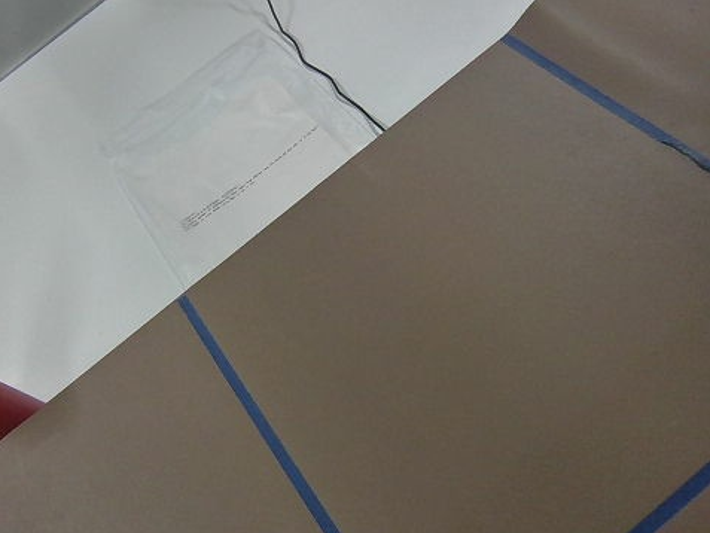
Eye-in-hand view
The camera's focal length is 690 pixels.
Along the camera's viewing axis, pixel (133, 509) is 559mm out.
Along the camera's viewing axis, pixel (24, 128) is 1038mm out.
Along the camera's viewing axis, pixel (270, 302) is 616mm out.
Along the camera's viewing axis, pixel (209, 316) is 630mm out.
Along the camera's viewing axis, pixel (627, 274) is 525mm out.
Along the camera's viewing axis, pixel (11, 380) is 811mm out.
